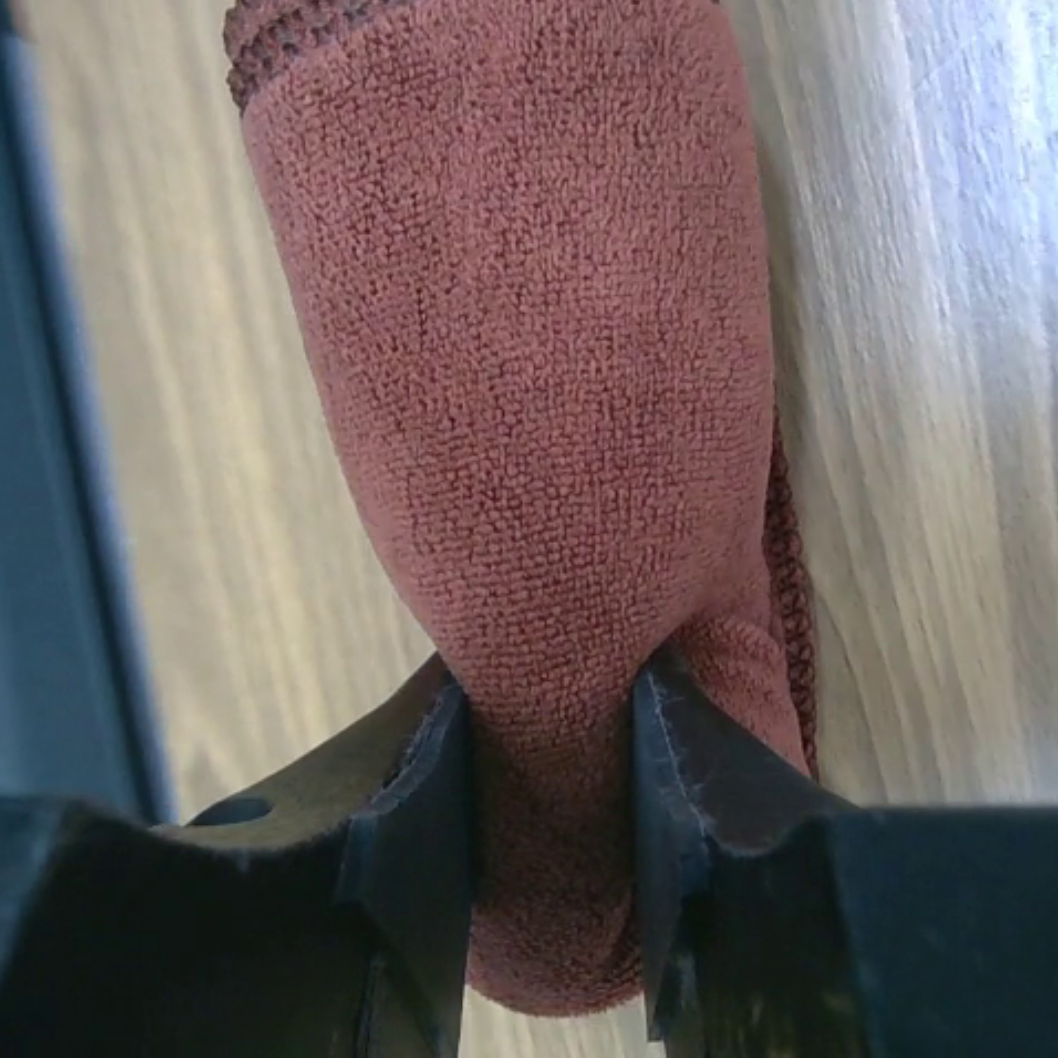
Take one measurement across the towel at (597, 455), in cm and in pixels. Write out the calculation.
Physical size ≈ 6.2 cm
Edge pixels: (363, 518), (774, 408)
Size in the image = sqrt((774 - 363)^2 + (518 - 408)^2) = 425 px
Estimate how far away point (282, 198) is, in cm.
10.6
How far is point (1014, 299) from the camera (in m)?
0.142
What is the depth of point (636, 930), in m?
0.126
